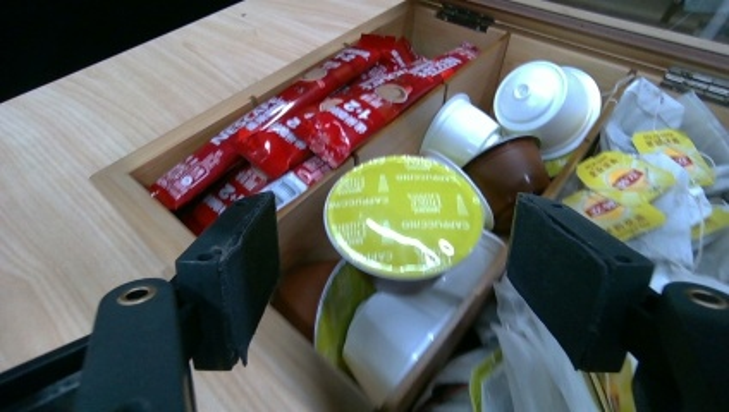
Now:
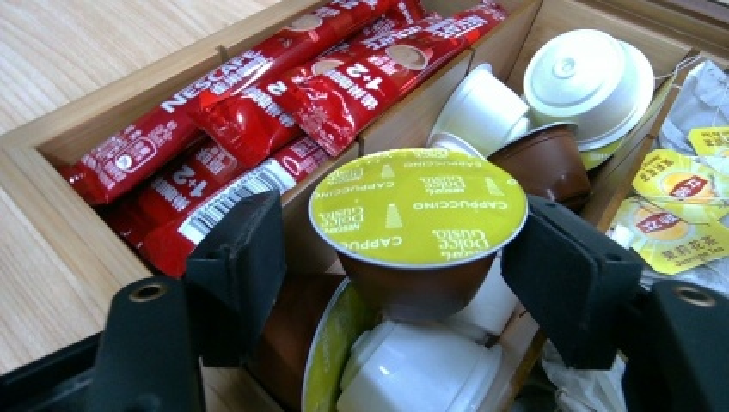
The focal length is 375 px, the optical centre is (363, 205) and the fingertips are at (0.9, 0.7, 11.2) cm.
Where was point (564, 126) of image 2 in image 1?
[526, 138]
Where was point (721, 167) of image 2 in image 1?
[655, 161]
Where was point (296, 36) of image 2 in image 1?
[307, 85]
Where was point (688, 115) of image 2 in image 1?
[637, 123]
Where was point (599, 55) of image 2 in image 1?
[546, 80]
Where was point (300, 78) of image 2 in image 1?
[310, 114]
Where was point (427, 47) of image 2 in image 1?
[408, 85]
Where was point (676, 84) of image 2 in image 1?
[614, 99]
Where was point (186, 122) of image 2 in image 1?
[229, 151]
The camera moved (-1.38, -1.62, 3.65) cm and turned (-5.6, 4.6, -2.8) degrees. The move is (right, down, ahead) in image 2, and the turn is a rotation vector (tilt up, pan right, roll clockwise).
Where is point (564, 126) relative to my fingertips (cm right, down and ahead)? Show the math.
Same point in image 1: (526, 138)
Lens distortion: small
Without the rotation = (526, 138) rotated by (5.6, -4.6, 2.8) degrees = (498, 109)
Parallax in x = 498 − 564 = -66 px
Pixels from centre = 498 − 363 = 135 px
Depth = (focal length × move right − pixels from centre × move ahead) / parallax = (375 × (-1.38) − 135 × 3.65) / (-66) = (-517.5 − 492.75) / (-66) = -1010.25 / (-66) = 15.3 cm
Right of the camera = (x − centre x) × depth / focal length = (564 − 363) × 15.3 / 375 = 8.2 cm
Down from the camera = (y − centre y) × depth / focal length = (126 − 205) × 15.3 / 375 = -3.2 cm
From the fingertips = (right, down, depth) − fingertips = (8.2, -3.2, 15.3) − (0.9, 0.7, 11.2) = (7.3, -3.9, 4.1) cm
Would the fingertips close on that exact spot? no
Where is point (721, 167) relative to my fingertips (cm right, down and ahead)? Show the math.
Same point in image 1: (655, 161)
Lens distortion: small
Without the rotation = (655, 161) rotated by (5.6, -4.6, 2.8) degrees = (616, 140)
Parallax in x = 616 − 721 = -105 px
Pixels from centre = 616 − 363 = 253 px
Depth = (focal length × move right − pixels from centre × move ahead) / parallax = (375 × (-1.38) − 253 × 3.65) / (-105) = (-517.5 − 923.45) / (-105) = -1440.95 / (-105) = 13.7 cm
Right of the camera = (x − centre x) × depth / focal length = (721 − 363) × 13.7 / 375 = 13.1 cm
Down from the camera = (y − centre y) × depth / focal length = (167 − 205) × 13.7 / 375 = -1.4 cm
From the fingertips = (right, down, depth) − fingertips = (13.1, -1.4, 13.7) − (0.9, 0.7, 11.2) = (12.2, -2.1, 2.5) cm
Would the fingertips close on that exact spot? no
